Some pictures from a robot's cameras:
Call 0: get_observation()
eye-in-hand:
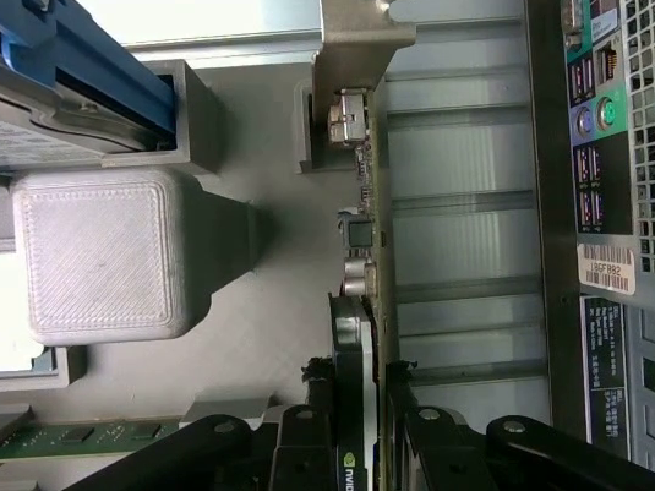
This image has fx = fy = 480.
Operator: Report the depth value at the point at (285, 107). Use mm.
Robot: 215 mm
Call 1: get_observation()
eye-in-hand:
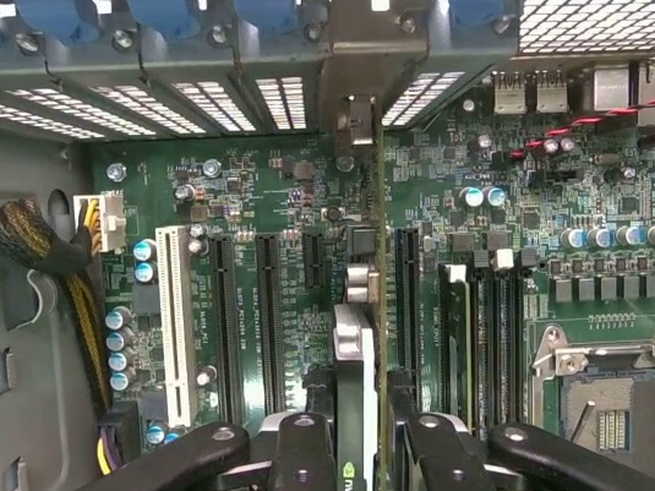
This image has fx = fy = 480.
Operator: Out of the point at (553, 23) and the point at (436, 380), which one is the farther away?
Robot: the point at (436, 380)
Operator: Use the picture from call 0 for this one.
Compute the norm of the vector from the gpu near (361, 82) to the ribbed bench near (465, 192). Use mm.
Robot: 98 mm
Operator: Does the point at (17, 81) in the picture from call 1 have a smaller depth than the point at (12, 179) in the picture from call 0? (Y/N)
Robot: Y
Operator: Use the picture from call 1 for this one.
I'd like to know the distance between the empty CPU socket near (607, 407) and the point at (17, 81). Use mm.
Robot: 257 mm
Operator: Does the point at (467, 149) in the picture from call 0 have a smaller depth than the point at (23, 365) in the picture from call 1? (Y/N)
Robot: N
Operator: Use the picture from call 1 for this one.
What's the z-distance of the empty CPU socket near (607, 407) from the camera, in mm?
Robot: 222 mm
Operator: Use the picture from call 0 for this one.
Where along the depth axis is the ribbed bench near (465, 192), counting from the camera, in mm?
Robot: 221 mm
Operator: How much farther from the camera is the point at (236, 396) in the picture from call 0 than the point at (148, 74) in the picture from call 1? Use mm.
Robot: 113 mm
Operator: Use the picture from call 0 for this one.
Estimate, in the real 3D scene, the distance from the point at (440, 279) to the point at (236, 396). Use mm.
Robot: 107 mm
